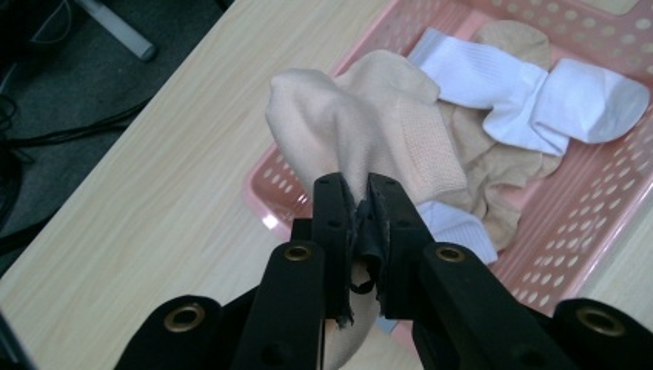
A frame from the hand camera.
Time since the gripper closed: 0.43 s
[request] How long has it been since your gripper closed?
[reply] It has been 0.43 s since my gripper closed.
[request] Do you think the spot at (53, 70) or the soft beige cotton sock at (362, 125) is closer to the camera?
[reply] The soft beige cotton sock at (362, 125)
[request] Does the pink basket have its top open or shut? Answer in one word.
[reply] Open
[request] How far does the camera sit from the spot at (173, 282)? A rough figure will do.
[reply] About 331 mm
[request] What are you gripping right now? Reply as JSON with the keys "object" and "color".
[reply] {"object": "sock", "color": "beige"}
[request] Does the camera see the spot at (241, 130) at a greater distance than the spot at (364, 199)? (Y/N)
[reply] Y
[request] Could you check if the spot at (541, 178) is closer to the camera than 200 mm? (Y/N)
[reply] N
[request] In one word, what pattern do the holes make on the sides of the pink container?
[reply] Dots
